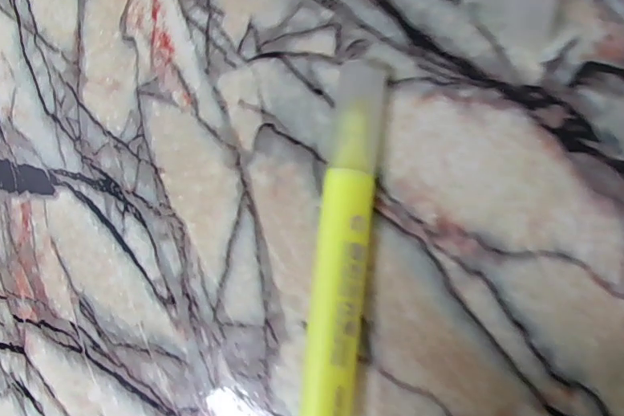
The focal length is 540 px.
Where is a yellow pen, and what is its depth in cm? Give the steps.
Location: (348, 190)
Endpoints: (315, 269), (365, 274)
Apparent span = sqrt((365 - 315)^2 + (274 - 269)^2) = 50 px
Actual span ≈ 1.5 cm
Depth = focal length * actual span / apparent span = 540 * 1.5 / 50 = 16.2 cm
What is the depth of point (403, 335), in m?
0.157
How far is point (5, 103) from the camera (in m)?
0.213
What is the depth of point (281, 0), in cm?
19.8
